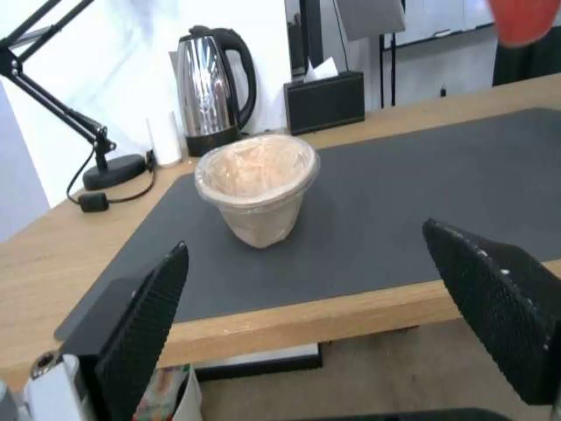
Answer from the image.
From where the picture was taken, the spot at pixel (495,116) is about fifty-eight centimetres away.
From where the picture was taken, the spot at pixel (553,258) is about twenty-four centimetres away.
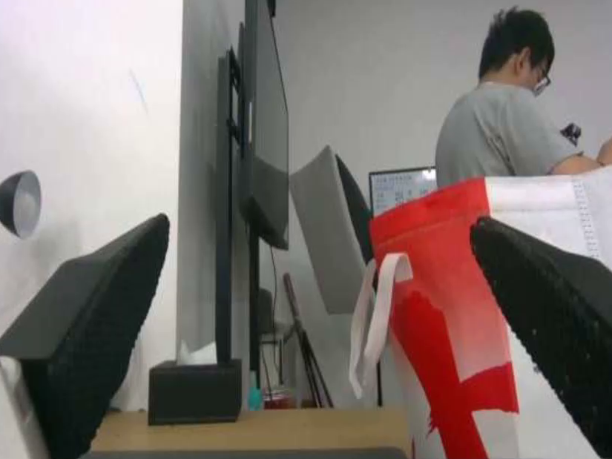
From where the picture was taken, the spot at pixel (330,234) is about one hundred ninety-three centimetres away.
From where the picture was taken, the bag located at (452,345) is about thirty-two centimetres away.
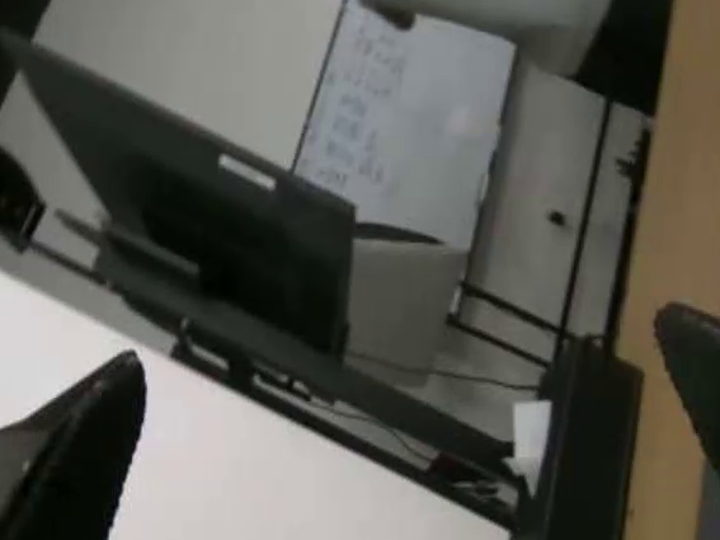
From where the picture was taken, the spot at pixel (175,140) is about eighty-six centimetres away.
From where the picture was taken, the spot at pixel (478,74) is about three hundred eight centimetres away.
